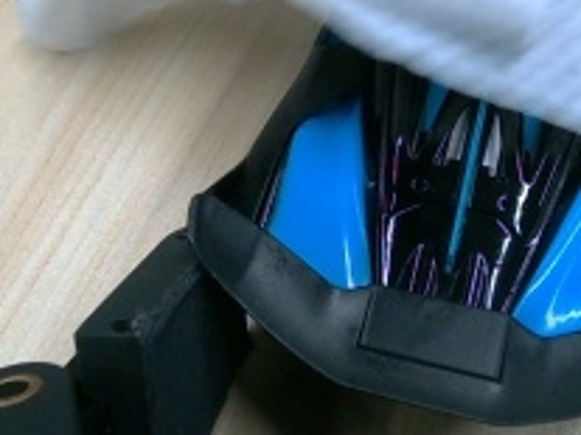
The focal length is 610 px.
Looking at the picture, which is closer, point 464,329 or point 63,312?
point 464,329

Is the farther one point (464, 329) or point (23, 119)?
point (23, 119)

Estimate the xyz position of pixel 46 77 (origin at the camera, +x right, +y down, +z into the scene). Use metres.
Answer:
(-0.053, -0.031, 0.146)

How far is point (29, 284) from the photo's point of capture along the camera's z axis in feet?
0.392

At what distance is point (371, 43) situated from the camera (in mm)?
85

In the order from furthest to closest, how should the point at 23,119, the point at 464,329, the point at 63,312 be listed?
the point at 23,119 → the point at 63,312 → the point at 464,329

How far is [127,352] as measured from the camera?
65 mm

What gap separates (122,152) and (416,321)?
3.41 inches

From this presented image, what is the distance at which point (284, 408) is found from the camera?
101 mm

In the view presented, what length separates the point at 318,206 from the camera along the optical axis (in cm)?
7.6

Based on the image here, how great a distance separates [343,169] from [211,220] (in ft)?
0.057

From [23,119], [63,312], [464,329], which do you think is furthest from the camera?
[23,119]

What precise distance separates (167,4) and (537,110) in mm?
108

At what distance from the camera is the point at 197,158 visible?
12.9cm

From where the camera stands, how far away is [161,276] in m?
0.076

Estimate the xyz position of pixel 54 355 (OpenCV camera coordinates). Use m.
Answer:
(-0.039, 0.023, 0.112)

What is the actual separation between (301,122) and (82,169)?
66 millimetres

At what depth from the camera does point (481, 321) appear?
62mm

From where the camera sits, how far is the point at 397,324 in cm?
6.4

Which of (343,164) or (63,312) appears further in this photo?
(63,312)

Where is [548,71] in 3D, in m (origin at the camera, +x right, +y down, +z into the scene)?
(0.036, -0.020, 0.080)
